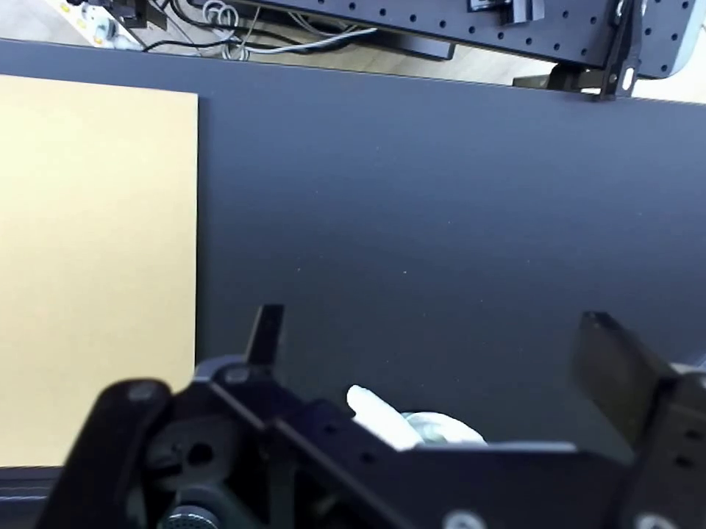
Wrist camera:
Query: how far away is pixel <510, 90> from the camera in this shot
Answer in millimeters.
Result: 570 mm
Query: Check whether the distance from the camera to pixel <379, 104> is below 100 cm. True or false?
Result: True
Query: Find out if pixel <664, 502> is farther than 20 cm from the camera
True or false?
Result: False
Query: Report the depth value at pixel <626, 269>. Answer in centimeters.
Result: 65.3 cm
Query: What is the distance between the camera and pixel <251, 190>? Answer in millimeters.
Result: 567 mm
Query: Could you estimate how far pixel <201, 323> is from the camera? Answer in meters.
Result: 0.608 m
